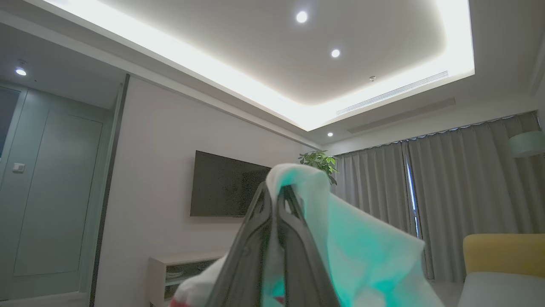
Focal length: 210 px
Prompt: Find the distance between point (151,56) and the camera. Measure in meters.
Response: Roughly 2.070 m

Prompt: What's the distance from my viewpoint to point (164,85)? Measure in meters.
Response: Roughly 2.303 m

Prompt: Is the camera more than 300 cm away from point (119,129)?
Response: No

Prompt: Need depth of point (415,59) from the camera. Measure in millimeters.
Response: Roughly 2165 mm

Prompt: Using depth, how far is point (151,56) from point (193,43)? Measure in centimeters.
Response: Roughly 45.3 cm

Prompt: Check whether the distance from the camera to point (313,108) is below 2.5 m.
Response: No

